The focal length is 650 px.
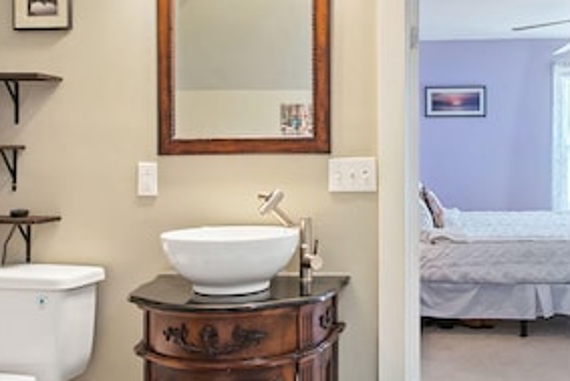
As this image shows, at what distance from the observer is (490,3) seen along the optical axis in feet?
16.0

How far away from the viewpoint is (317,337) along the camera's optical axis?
2.03 meters

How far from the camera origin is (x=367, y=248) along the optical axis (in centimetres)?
227

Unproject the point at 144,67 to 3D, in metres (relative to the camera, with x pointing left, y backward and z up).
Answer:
(0.49, -2.39, 0.44)

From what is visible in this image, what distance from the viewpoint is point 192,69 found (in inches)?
92.7

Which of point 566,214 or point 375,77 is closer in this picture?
point 375,77

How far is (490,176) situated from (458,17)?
1.81m

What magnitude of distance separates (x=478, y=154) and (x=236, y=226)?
474 cm

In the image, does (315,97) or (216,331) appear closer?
(216,331)

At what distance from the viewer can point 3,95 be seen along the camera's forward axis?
250 centimetres

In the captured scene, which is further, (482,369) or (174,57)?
(482,369)

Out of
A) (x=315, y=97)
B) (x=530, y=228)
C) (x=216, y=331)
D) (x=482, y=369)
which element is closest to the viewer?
(x=216, y=331)

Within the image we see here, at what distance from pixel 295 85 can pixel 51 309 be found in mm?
1087

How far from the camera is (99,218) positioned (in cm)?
245

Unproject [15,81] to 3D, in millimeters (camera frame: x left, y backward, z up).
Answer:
(942, -2446, 392)

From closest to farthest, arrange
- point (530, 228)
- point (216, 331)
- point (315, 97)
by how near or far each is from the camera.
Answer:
point (216, 331) → point (315, 97) → point (530, 228)

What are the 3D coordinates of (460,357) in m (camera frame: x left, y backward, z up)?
(-1.04, -3.79, -0.98)

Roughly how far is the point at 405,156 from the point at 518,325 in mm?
2638

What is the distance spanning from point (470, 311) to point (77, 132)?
9.26 ft

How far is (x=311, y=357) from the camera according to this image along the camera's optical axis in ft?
6.49

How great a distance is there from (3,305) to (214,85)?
39.2 inches

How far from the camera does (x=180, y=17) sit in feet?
7.71

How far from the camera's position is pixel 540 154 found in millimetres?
6326
